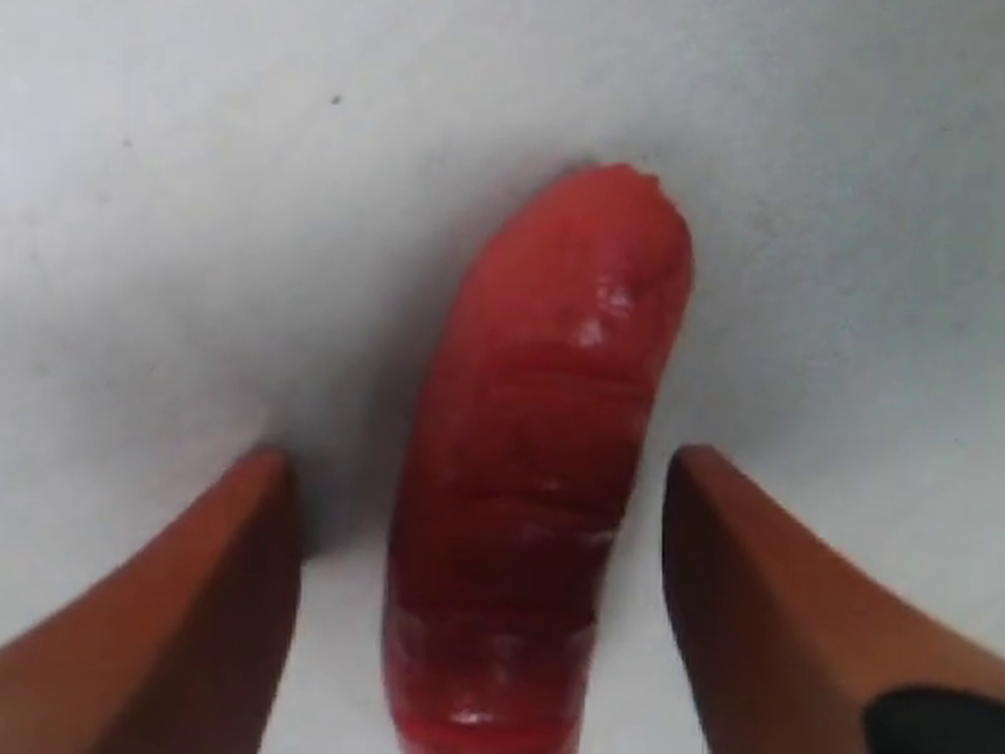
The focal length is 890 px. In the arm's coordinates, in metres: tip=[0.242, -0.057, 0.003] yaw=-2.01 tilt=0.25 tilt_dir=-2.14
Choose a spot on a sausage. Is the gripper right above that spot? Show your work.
Sausage: at (563, 329)
Going straight down, the gripper lands at: (482, 518)
Offset right in the picture ~ 0.004 m
Offset up in the picture ~ 0.034 m
Picture right, in the arm's axes = (cos(yaw), sin(yaw)) = (cos(-2.01), sin(-2.01)) = (-0.425, -0.905)
Picture up, in the arm's axes = (-sin(yaw), cos(yaw)) = (0.905, -0.425)
Move = offset right * picture right + offset up * picture up = 0.004 * (-0.425, -0.905) + 0.034 * (0.905, -0.425) = (0.029, -0.018) m
New position = tip + move = (0.242, -0.057) + (0.029, -0.018) = (0.271, -0.075) m
Length of the move = sqrt(0.029**2 + (-0.018)**2) = 0.034 m
Lined up (within 0.02 m)? 0.034 >= 0.02, so no
